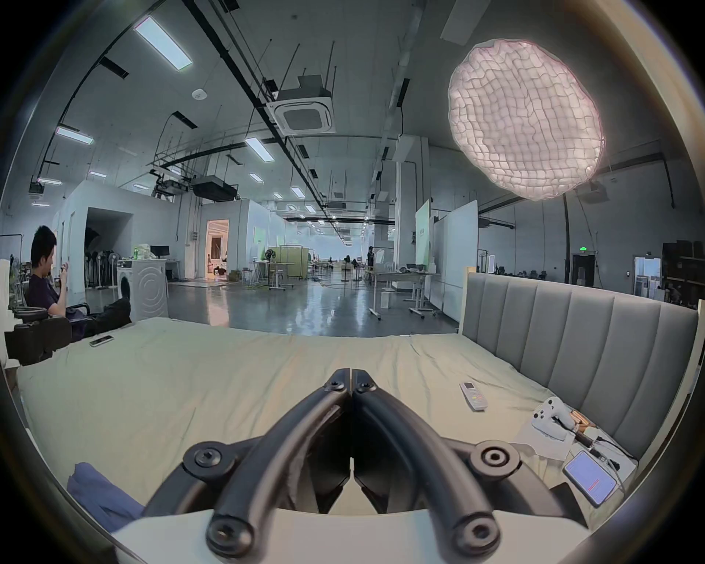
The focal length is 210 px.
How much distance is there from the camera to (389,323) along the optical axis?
9.719ft

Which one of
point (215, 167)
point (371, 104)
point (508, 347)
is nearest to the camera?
point (508, 347)

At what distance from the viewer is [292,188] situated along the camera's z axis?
6.855m

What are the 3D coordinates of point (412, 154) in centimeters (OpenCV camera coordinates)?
(185.5, -400.7, 556.2)

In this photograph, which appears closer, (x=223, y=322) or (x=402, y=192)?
(x=223, y=322)

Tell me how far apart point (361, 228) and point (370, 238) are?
1.545 feet

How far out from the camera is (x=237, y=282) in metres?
6.099

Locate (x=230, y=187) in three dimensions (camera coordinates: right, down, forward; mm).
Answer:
(-4245, -3271, 5943)

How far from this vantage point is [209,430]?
319mm

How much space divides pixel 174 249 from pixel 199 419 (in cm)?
792.8

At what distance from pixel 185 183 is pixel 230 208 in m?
2.045

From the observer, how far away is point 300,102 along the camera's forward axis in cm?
228.3

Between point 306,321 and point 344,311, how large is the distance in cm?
83.6

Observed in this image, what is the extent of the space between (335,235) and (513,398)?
7.142 m

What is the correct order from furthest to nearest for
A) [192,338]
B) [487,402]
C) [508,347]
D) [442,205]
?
[442,205] → [192,338] → [508,347] → [487,402]

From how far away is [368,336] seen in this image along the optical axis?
2.407m

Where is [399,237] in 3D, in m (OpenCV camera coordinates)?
(1.343, -1.297, 5.835)

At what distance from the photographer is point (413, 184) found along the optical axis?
5.693 meters

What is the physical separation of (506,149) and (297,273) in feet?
21.838

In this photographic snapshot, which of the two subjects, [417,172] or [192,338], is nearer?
[192,338]

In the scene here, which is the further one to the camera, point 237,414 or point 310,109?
point 310,109

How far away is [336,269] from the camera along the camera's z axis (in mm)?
7081

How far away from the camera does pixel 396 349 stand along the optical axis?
89.4 cm
